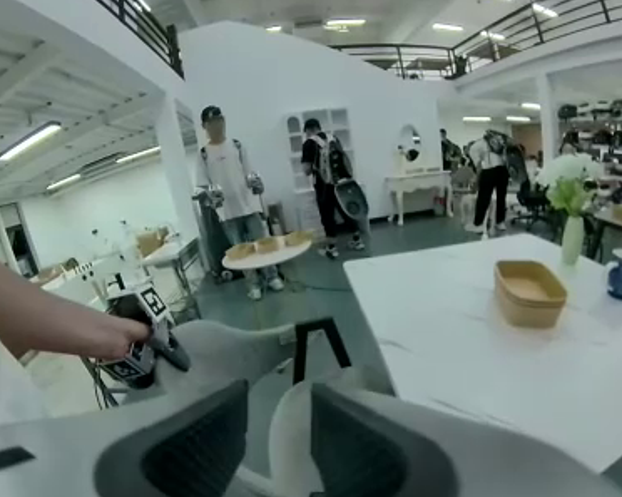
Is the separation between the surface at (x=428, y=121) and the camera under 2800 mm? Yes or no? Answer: No
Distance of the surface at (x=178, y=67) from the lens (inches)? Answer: About 118.6 in
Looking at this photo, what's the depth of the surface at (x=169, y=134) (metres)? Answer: About 2.576 m
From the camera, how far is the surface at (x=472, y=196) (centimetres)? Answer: About 322.8 cm
